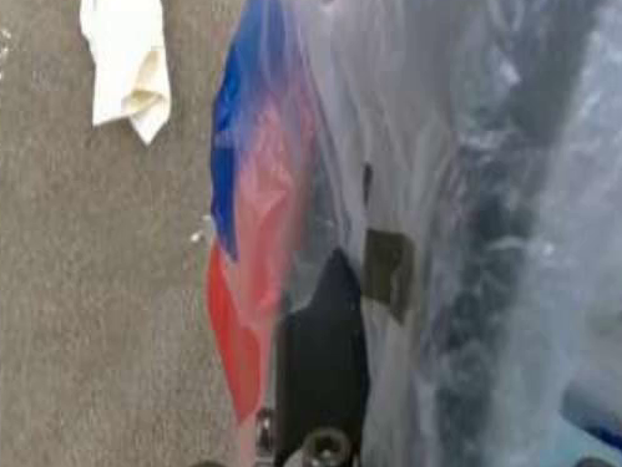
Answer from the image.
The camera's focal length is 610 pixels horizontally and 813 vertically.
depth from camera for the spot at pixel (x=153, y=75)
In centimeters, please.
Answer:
Maybe 41.7cm.
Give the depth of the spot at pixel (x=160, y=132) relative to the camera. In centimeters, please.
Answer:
It's about 44.0cm away.
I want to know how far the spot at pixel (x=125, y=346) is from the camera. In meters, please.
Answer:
Close to 0.408m.
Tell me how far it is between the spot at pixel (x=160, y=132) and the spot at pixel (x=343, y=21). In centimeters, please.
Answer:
About 33.9cm, straight-line.
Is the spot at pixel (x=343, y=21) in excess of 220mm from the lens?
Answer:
No.
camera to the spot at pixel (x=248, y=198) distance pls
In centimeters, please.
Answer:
14.6cm.
